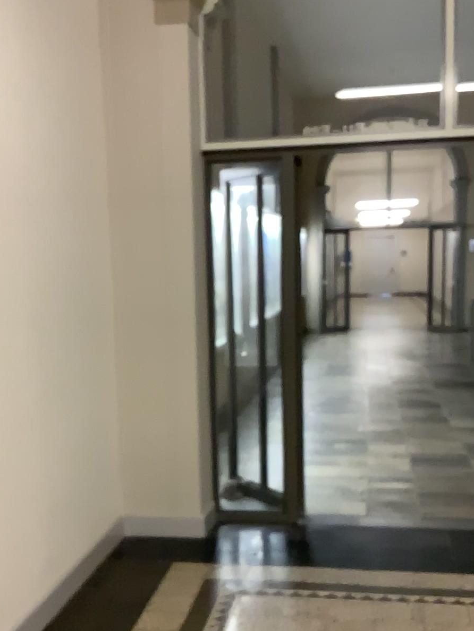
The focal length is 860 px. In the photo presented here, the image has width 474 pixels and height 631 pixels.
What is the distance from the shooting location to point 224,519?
4.83 metres

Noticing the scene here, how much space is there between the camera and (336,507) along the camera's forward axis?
4840 millimetres

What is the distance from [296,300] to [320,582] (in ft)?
5.37

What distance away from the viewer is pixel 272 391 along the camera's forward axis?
4.95 m

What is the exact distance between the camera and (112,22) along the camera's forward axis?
4.61m

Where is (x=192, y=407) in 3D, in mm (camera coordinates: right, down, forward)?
(-242, 506, 4641)

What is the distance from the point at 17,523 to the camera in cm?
342

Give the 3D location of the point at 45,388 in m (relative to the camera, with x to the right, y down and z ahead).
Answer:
(-0.86, 0.33, 3.80)

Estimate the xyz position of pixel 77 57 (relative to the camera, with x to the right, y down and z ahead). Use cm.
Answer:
(-80, -129, 436)

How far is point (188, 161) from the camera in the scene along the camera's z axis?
4.57 m

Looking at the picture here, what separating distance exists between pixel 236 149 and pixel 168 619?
2.56m

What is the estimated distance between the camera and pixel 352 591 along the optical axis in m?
3.88

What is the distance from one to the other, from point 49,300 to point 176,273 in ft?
2.99

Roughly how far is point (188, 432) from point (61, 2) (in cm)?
225

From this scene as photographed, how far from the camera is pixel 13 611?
334cm

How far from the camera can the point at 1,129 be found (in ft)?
11.0
